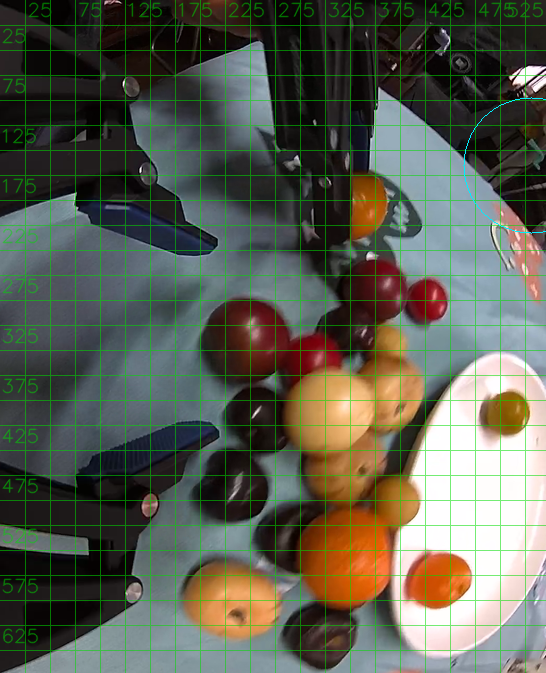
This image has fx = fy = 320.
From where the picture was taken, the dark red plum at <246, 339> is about 0.135m away.
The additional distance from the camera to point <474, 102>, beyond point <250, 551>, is 2.014m.
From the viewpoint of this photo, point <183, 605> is 0.116m away.
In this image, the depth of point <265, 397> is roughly 0.142m.
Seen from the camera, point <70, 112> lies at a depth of 0.055m.
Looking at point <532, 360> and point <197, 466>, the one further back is point <532, 360>.
